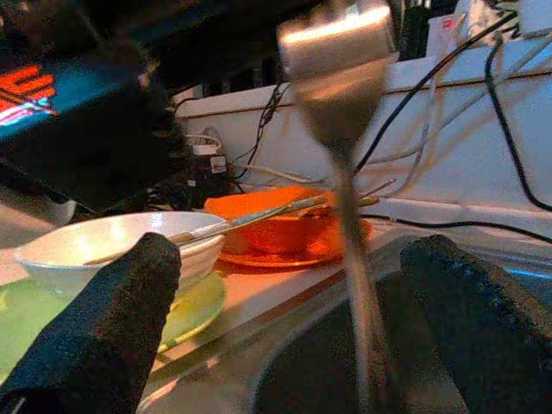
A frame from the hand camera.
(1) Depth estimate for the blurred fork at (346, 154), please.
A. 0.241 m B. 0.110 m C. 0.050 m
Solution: B
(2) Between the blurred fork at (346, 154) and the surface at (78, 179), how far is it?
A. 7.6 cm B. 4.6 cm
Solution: A
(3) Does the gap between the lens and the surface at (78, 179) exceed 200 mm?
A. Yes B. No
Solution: B
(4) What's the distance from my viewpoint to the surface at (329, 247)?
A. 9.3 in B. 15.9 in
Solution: B
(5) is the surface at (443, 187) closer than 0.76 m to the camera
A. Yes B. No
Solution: A
